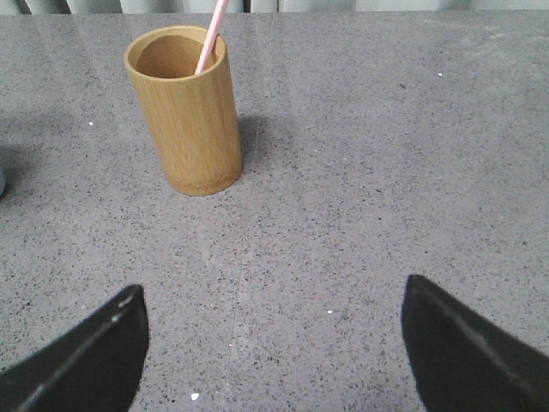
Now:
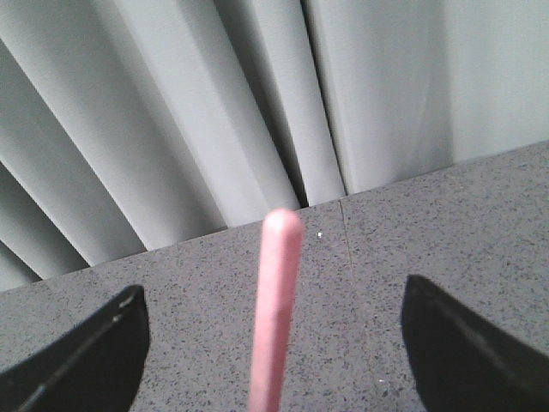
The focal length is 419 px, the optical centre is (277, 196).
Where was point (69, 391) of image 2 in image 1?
on the gripper
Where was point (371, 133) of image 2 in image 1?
out of view
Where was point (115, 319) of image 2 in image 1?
on the gripper
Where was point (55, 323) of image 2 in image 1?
[50, 40]
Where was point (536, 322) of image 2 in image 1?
[352, 83]
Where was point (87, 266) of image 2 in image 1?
[69, 12]
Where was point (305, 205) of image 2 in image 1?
[247, 10]
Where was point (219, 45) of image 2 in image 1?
out of view
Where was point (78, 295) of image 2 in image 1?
[67, 28]
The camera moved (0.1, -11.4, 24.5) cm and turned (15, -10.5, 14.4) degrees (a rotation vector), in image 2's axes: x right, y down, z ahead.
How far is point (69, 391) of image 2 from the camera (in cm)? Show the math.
Same point in image 1: it moves with the camera, so can't triangulate
Estimated depth ≈ 7.2 cm
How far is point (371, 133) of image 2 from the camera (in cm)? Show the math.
Same point in image 1: out of view, so can't triangulate
Estimated depth ≈ 40.5 cm
